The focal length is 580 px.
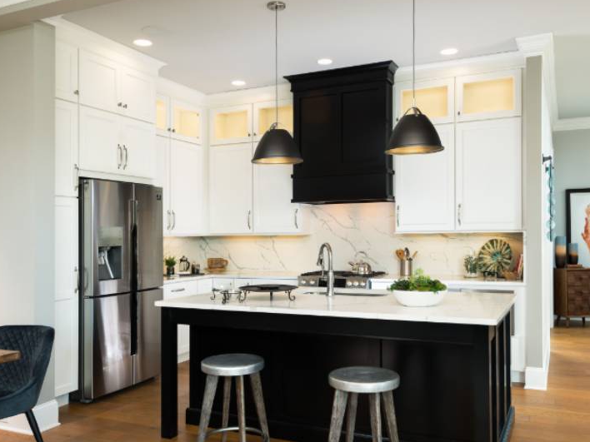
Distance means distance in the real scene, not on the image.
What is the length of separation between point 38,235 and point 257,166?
2730 mm

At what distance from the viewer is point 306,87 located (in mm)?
5655

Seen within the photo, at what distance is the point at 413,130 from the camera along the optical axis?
338 cm

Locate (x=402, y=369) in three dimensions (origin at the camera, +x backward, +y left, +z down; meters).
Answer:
(-3.30, -0.61, 0.85)

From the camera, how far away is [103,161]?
179 inches

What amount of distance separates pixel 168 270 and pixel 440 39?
135 inches

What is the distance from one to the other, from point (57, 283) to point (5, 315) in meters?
0.38

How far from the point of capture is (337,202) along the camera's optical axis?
577 centimetres

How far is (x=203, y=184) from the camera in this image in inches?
251

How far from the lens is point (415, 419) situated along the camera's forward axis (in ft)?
10.7

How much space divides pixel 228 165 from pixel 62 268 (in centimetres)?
255

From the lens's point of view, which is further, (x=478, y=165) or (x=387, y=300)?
(x=478, y=165)

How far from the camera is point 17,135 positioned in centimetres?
389

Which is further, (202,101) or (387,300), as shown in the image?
(202,101)

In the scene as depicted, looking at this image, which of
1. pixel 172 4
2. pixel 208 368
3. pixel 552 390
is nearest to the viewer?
pixel 208 368

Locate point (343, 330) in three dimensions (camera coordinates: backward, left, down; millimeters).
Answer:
(-3098, -261, 582)

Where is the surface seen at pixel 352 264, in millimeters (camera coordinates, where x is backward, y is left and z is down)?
(-5937, -587, 443)

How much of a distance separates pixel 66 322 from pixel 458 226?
3.36 meters

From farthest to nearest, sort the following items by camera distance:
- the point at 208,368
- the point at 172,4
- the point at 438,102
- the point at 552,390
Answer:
the point at 438,102
the point at 552,390
the point at 172,4
the point at 208,368

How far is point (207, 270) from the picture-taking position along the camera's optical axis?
6.56m

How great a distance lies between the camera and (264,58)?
5.10 meters

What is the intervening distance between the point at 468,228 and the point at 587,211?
4.02 metres

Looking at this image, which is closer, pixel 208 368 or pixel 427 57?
pixel 208 368
